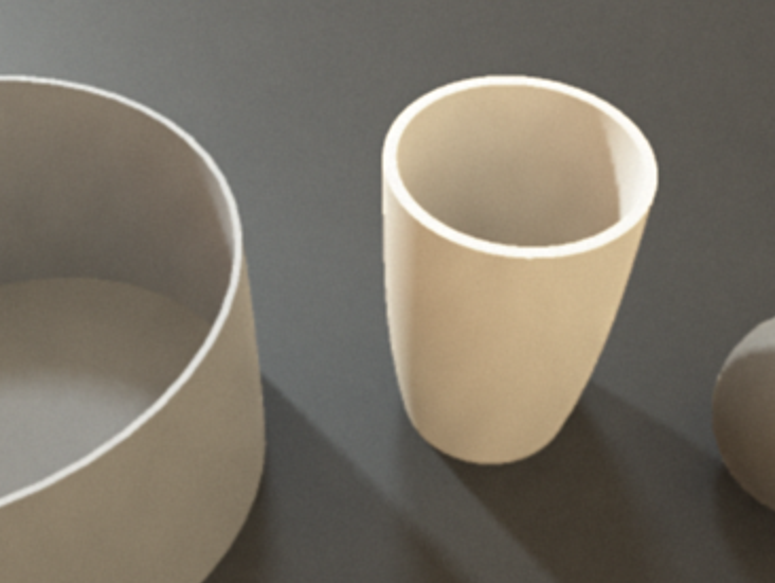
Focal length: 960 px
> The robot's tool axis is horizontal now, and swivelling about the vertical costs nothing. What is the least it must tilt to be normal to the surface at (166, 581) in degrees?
2 degrees
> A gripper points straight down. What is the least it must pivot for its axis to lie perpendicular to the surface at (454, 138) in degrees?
90 degrees
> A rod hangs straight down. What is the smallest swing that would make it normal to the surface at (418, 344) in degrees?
87 degrees
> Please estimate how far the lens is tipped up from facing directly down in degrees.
43 degrees
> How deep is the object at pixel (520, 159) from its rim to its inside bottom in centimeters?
8.2 cm
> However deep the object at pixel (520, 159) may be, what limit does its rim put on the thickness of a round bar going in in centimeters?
5.6 cm
